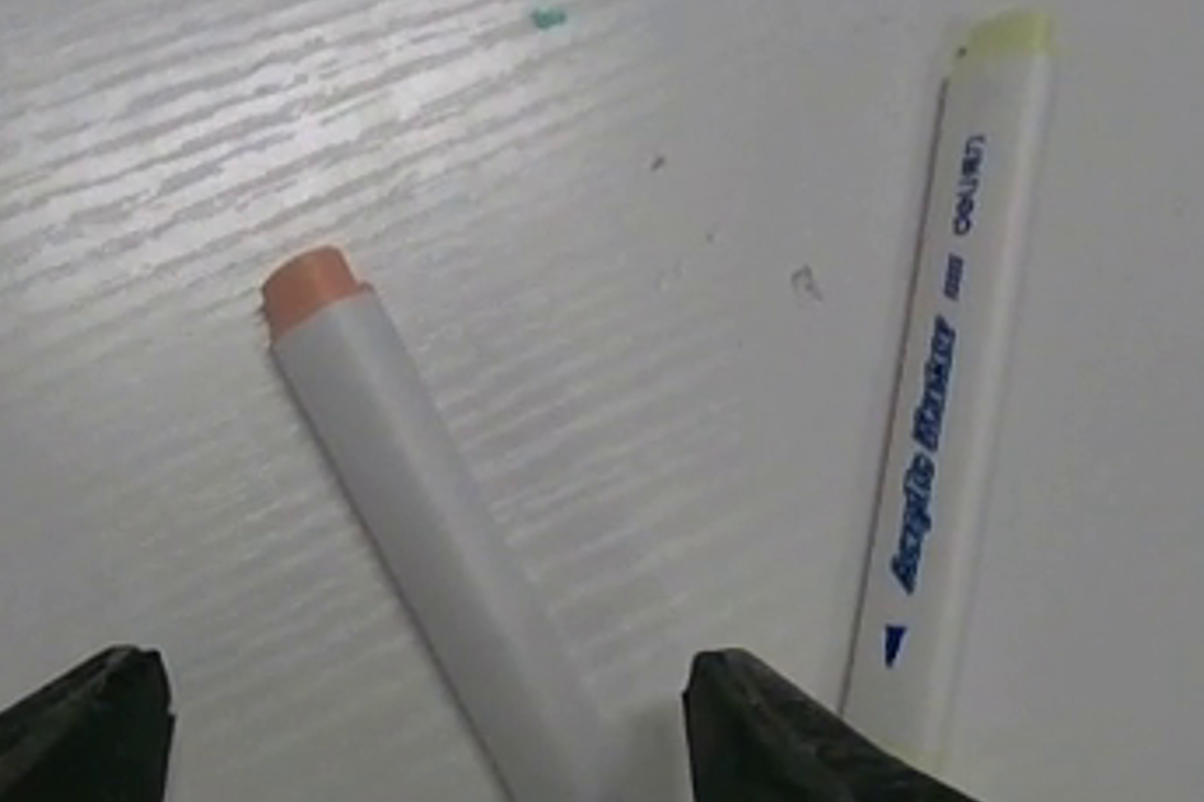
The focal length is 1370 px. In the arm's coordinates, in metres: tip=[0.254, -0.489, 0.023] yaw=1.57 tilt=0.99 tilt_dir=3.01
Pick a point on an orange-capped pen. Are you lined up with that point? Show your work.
Orange-capped pen: pixel (470, 628)
Spot straight below the gripper: (407, 673)
Error right in the picture ≈ 0.007 m
Error up in the picture ≈ 0.005 m
Picture right, in the arm's axes = (cos(yaw), sin(yaw)) = (cos(1.57), sin(1.57)) = (0.001, 1.000)
Picture up, in the arm's axes = (-sin(yaw), cos(yaw)) = (-1.000, 0.001)
Move = error right × picture right + error up × picture up = 0.007 × (0.001, 1.000) + 0.005 × (-1.000, 0.001) = (-0.005, 0.007) m
New position = tip + move = (0.254, -0.489) + (-0.005, 0.007) = (0.249, -0.482) m
Length of the move = √((-0.005)² + 0.007²) = 0.009 m
Lined up (within 0.02 m)? 0.009 < 0.02, so yes
